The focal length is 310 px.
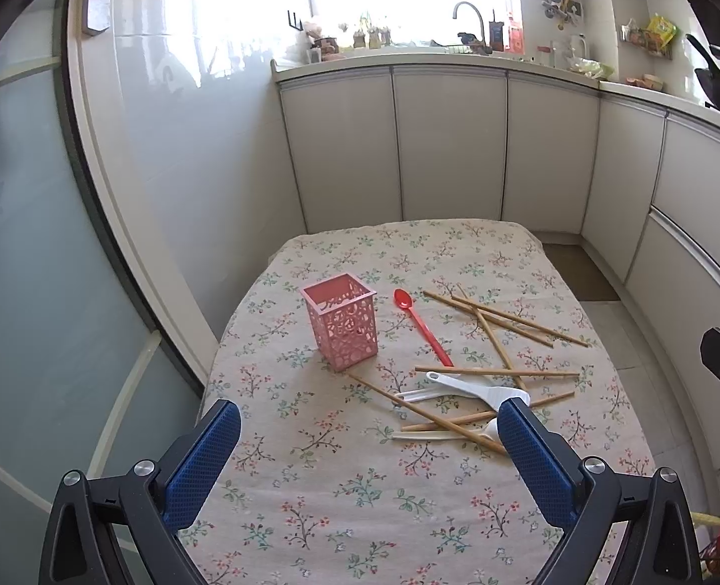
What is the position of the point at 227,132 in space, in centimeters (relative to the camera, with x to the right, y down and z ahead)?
(-33.8, -41.1, 65.8)

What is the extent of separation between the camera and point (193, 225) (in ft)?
1.867

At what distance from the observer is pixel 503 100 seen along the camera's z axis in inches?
33.33

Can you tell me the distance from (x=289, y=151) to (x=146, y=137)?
732mm

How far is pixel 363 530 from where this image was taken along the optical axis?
24.4 centimetres

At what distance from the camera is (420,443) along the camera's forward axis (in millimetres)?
317

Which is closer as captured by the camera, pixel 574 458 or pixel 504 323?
pixel 574 458

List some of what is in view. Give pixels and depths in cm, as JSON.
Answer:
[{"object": "bench", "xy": [320, 535], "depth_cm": 24.1}, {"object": "pink perforated holder", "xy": [340, 323], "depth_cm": 37.9}, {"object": "red spoon", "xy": [423, 323], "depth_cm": 46.4}]

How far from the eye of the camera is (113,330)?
0.266 metres

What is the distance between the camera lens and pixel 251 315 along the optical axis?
20.13 inches

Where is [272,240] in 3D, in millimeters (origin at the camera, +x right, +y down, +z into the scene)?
(-282, -171, 958)

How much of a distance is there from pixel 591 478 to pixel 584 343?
43.9 cm

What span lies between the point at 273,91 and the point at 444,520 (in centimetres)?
120.9

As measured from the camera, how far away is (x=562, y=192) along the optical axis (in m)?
1.009

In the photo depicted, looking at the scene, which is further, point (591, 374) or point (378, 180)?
point (378, 180)

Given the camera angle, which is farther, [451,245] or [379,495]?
[451,245]

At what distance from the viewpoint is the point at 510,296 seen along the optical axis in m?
0.494

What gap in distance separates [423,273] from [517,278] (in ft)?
0.609
